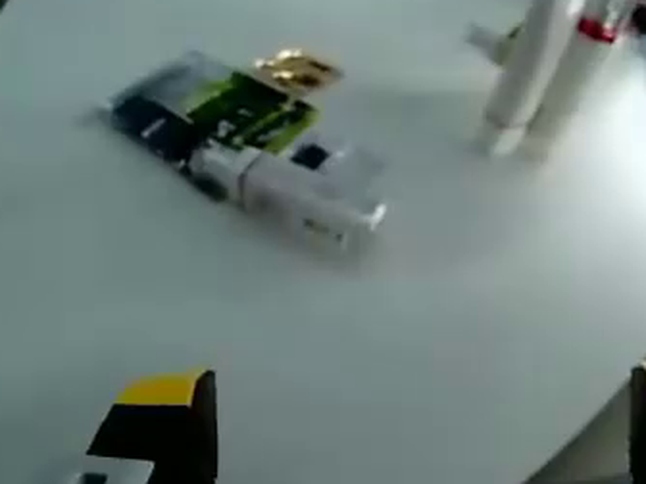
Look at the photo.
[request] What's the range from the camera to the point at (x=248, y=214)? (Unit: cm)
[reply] 24.6cm
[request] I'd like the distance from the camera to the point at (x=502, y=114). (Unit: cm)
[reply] 27.1cm
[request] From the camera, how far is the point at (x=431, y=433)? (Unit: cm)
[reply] 17.5cm
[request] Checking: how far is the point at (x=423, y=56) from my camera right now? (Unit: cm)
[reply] 40.0cm
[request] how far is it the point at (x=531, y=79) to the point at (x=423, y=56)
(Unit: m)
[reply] 0.184m
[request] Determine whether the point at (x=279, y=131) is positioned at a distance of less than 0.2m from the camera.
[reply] nope
